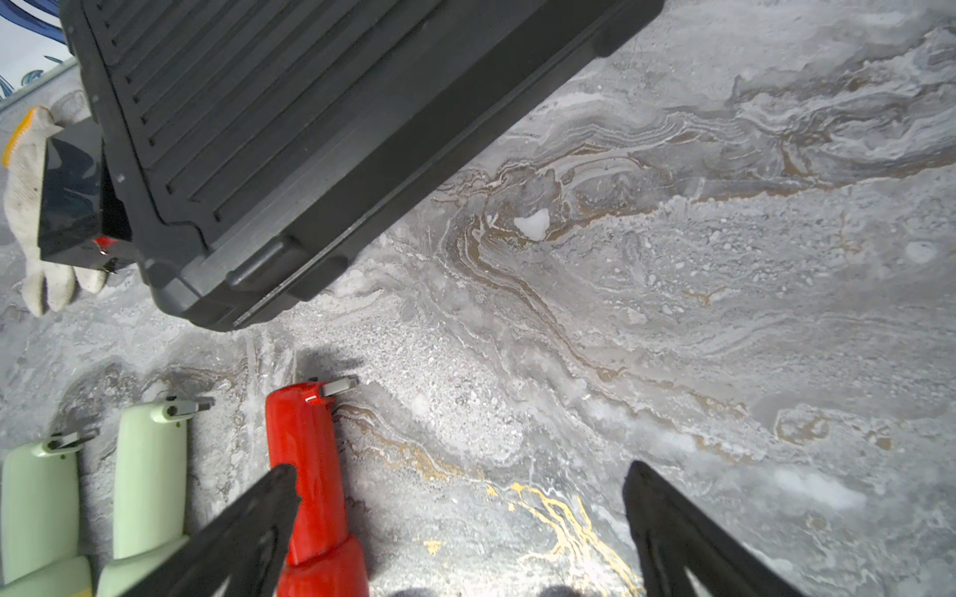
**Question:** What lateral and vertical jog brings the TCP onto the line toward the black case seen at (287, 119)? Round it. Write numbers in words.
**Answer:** Left by nine centimetres, up by nine centimetres

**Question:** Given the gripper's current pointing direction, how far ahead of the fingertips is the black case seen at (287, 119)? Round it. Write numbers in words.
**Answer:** Twelve centimetres

